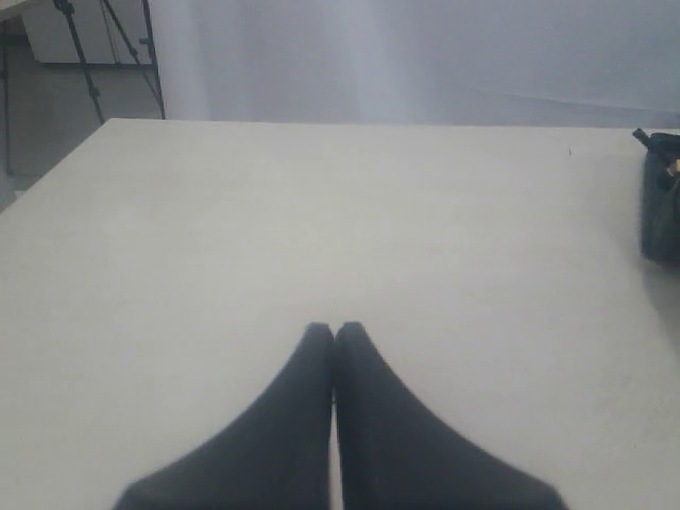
1. Is the spot at pixel column 599, row 324 nearer than 0.7 metres to the camera or not?
Yes
2. distance from camera to the spot at pixel column 503, row 408? Measure in m. Just the number.
0.309
3. Pick the nearer of the spot at pixel column 441, row 377 and the spot at pixel column 419, row 29.
spot at pixel column 441, row 377
4. quick q: the spot at pixel column 154, row 203 under 0.34 metres from the cam?
No
